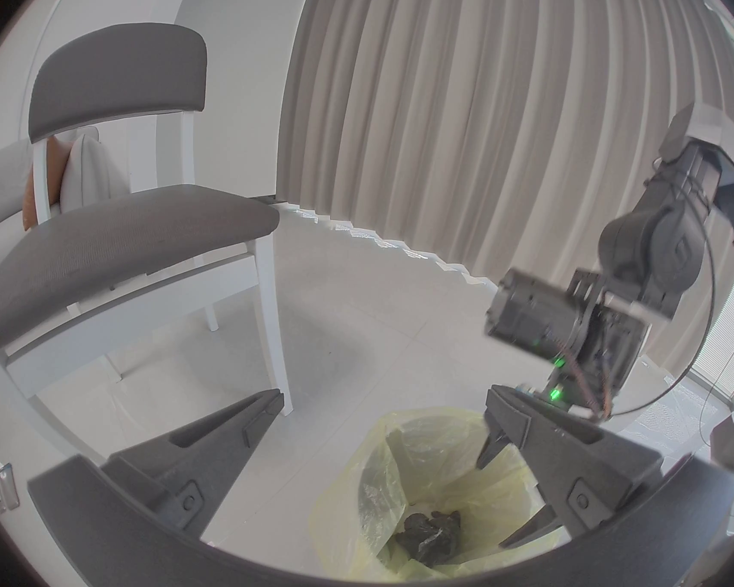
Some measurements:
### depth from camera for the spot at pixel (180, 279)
190 mm or so.

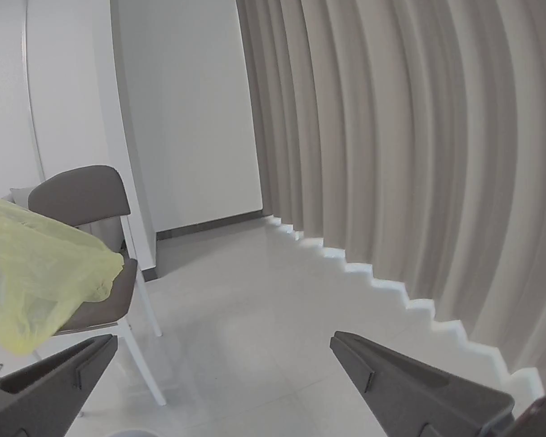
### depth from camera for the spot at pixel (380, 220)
1166 mm or so.

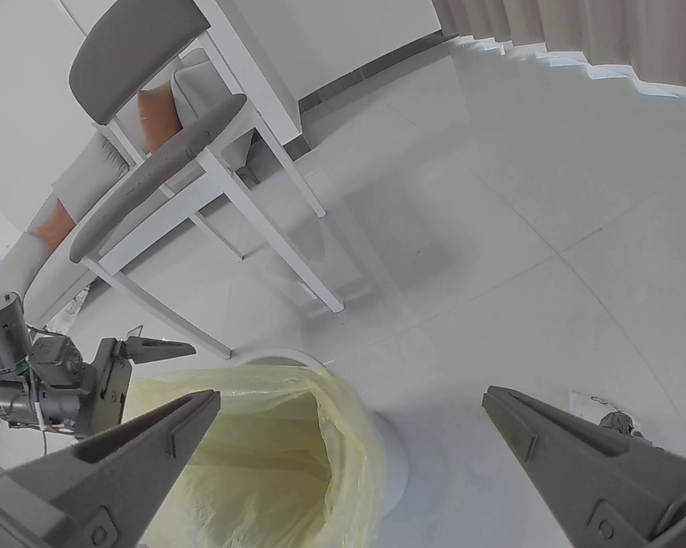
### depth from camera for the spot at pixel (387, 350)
520 mm or so.

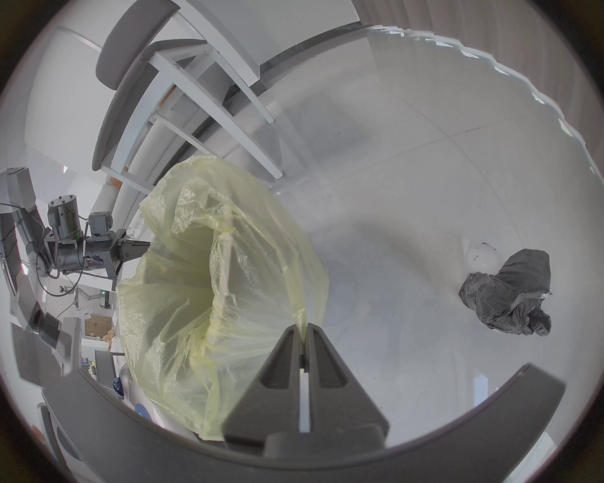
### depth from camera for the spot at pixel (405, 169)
288 mm or so.

